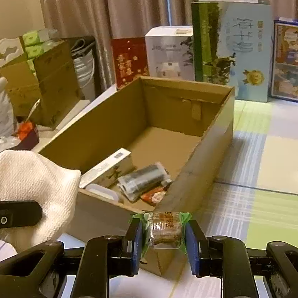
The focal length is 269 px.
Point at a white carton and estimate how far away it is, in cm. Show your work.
Location: (108, 171)
Edge pixels: (100, 162), (115, 184)
Apparent size = sqrt((115 - 100)^2 + (184 - 162)^2) = 27 px
True size: about 4.9 cm
Distance = focal length * true size / apparent size = 269 * 4.9 / 27 = 48.8 cm
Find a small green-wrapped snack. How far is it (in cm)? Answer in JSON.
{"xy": [163, 231], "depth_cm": 13.4}
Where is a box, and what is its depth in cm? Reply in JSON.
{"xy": [201, 162], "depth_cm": 36.7}
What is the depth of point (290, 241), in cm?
35.5
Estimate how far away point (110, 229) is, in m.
0.312
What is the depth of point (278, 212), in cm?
40.3
